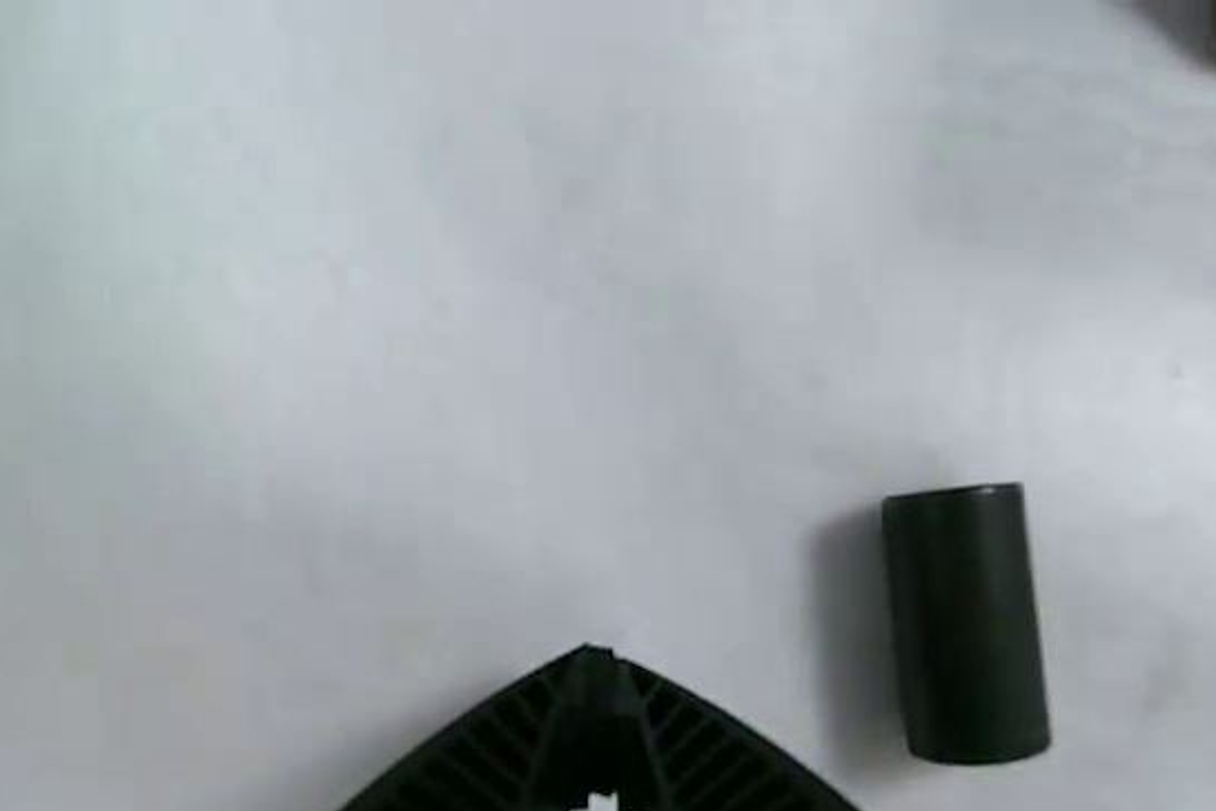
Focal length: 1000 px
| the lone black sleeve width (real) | 1.8 cm |
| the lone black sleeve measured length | 3.5 cm |
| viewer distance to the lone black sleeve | 12.7 cm |
